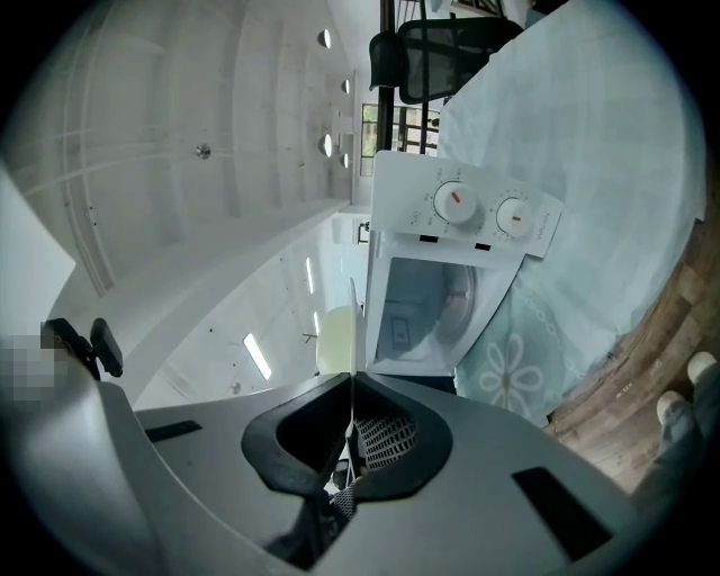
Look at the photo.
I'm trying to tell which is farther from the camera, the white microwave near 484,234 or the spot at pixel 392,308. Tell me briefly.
The spot at pixel 392,308, by depth.
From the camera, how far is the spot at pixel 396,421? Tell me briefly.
Looks like 0.066 m.
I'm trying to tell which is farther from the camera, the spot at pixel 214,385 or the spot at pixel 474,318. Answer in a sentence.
The more distant is the spot at pixel 214,385.
